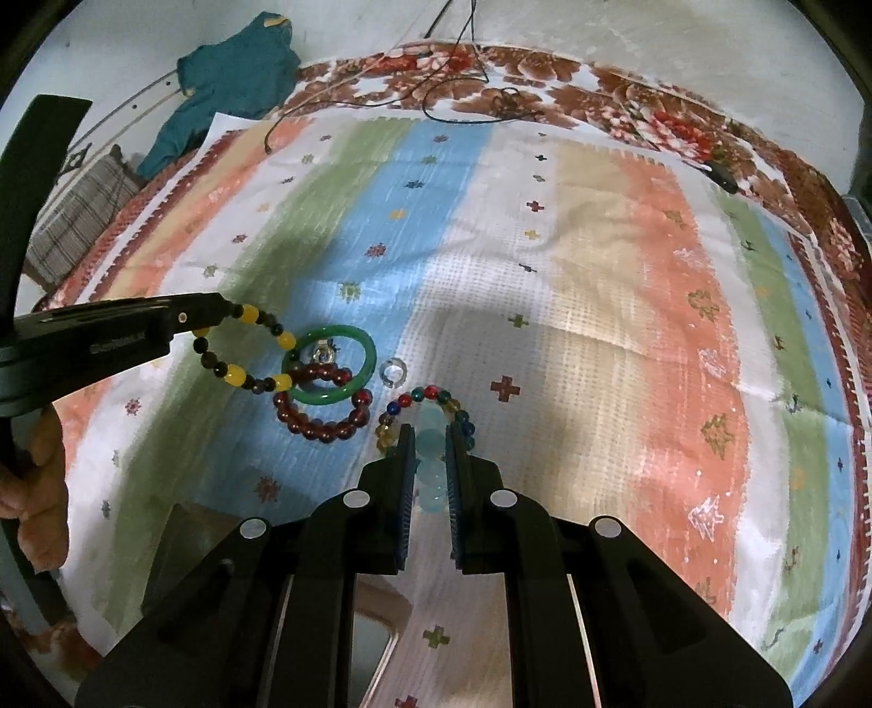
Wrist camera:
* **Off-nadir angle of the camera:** 29°
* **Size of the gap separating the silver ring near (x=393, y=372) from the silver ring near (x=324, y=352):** 4.0cm
